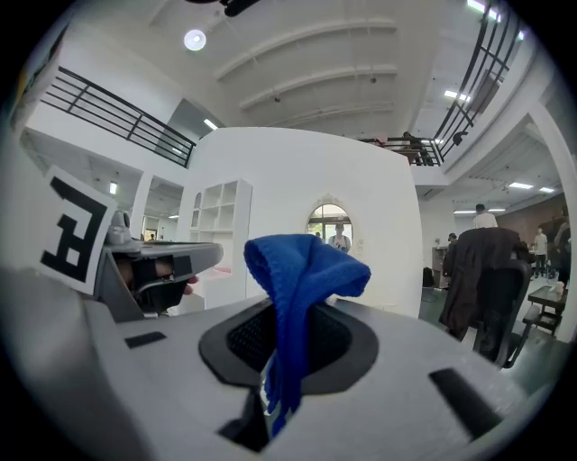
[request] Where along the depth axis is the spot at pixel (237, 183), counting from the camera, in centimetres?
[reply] Approximately 156.9 centimetres.
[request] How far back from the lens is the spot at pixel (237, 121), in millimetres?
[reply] Approximately 4189 millimetres.
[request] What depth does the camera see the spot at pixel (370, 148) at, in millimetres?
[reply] Approximately 1249 millimetres.
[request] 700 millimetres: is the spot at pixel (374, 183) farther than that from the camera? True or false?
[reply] True.
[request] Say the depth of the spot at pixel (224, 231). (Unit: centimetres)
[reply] Approximately 160.3 centimetres.
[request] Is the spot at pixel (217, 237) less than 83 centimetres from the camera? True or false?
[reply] False.
